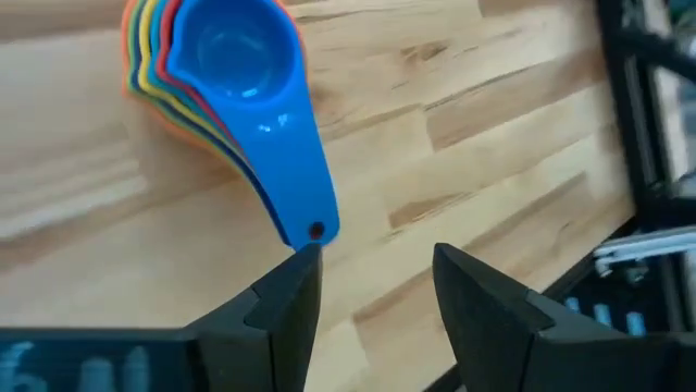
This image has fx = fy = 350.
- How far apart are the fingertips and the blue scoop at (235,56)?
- 11.8 cm
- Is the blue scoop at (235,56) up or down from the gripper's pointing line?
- up
